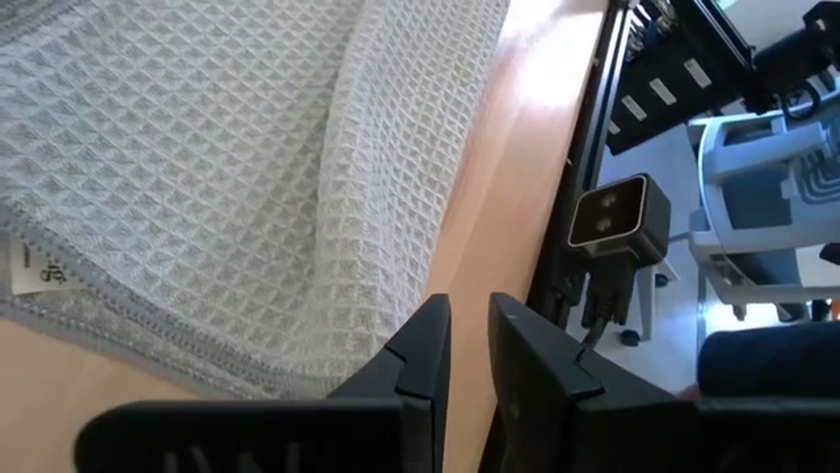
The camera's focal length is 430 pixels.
- You're looking through the wrist camera. How would you move to aim straight at the small white tag at (37, 268)? No need to be exact. Tell me briefly.
- You'd go 5 in left and 0 in up.
- How far from the camera would you say the small white tag at (37, 268) is? No need to be exact. Tell me briefly.
- That's 5 in.
